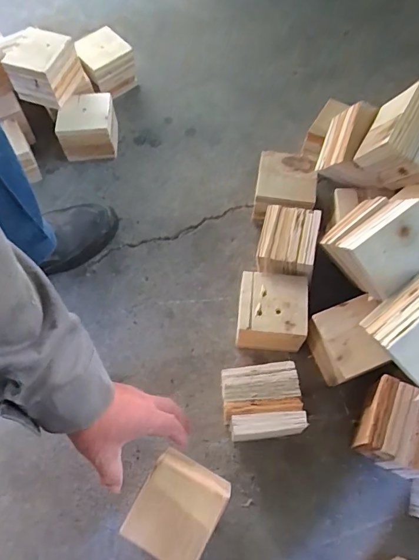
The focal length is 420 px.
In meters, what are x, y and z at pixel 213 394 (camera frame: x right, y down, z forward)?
(0.006, 0.165, 0.611)

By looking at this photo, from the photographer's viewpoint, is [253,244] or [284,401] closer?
[284,401]

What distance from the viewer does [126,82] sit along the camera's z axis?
2.987 feet

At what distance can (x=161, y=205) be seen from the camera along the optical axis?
0.771 meters

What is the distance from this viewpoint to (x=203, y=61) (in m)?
1.215

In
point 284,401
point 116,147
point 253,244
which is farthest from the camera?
point 116,147

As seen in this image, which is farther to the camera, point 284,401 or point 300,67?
point 300,67

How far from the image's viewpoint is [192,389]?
615 millimetres

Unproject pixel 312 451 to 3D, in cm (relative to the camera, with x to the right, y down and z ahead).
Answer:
(14.0, 23.3, 57.4)

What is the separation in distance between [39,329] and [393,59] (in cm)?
94.2

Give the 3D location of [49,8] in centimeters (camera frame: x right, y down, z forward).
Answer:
(-41.5, -70.4, 109.5)

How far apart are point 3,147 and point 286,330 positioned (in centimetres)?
42.8

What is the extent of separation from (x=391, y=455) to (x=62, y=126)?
737mm

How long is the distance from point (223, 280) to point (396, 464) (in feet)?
1.161

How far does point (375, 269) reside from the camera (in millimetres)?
485

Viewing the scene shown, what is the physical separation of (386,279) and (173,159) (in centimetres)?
50.5

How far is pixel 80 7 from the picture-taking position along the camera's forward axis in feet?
3.651

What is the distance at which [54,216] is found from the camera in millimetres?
689

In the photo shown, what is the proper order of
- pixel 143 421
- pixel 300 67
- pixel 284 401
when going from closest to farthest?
pixel 143 421 → pixel 284 401 → pixel 300 67

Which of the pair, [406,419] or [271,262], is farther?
[271,262]

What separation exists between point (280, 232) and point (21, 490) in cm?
50.6

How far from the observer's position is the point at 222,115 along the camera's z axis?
882 millimetres

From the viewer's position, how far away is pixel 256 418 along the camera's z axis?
20.01 inches
